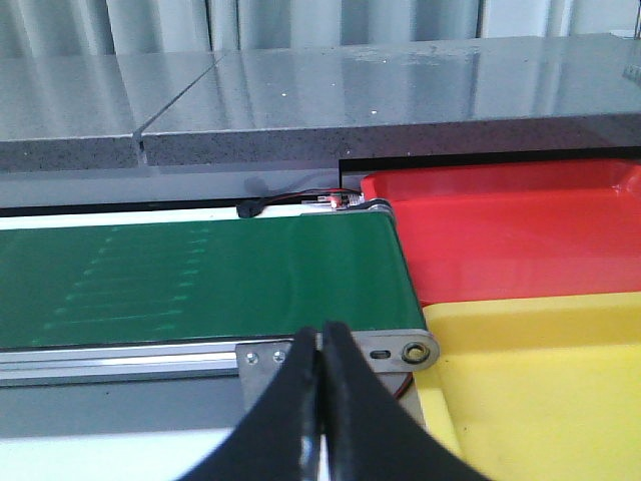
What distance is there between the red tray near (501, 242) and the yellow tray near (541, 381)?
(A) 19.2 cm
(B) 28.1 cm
(A) 19.2 cm
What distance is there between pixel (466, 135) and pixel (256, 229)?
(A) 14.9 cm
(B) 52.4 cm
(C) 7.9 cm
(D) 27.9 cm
(D) 27.9 cm
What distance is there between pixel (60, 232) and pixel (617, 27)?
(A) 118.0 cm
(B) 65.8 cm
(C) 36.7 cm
(A) 118.0 cm
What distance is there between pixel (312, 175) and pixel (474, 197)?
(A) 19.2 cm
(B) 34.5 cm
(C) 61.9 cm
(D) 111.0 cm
(A) 19.2 cm
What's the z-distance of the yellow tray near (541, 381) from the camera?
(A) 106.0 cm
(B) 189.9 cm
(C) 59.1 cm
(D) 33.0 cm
(D) 33.0 cm
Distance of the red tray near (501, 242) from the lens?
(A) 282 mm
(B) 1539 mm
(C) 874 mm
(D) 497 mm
(D) 497 mm
